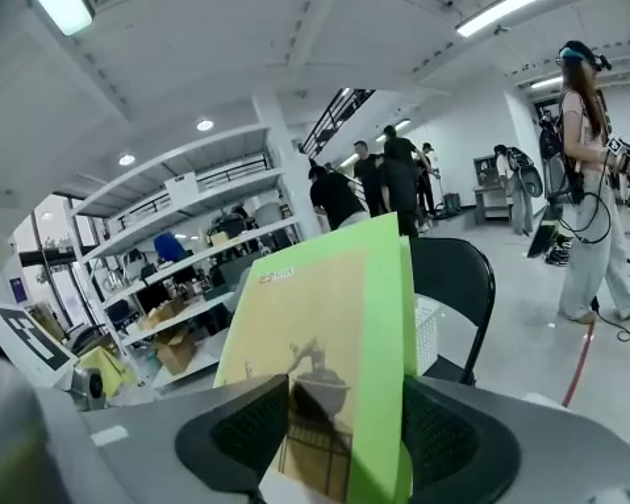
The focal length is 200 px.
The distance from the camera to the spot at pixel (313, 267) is 13 cm.
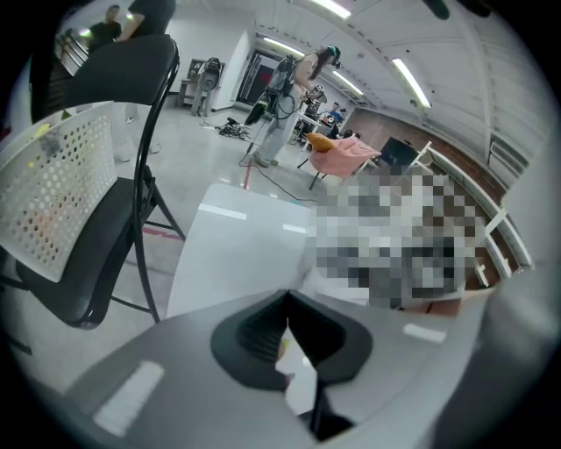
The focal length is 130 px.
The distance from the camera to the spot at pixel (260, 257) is 26 cm.
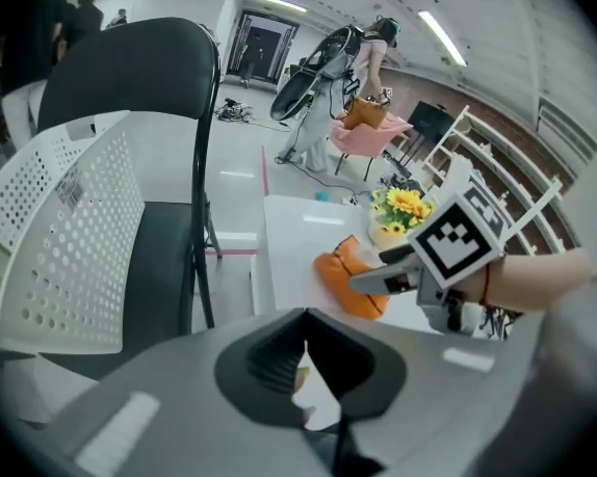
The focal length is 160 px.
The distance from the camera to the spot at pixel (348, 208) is 50 cm.
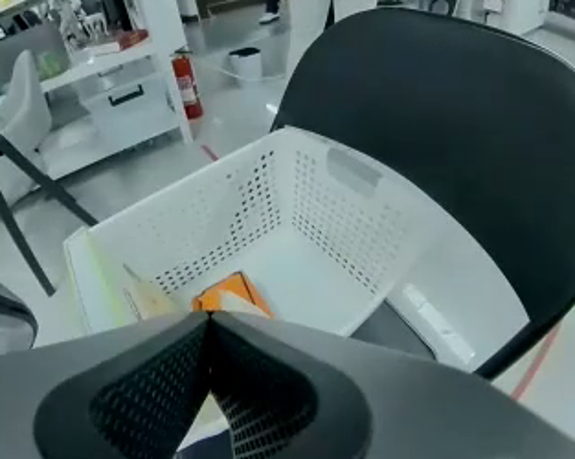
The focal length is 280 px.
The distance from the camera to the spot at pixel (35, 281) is 89 cm.
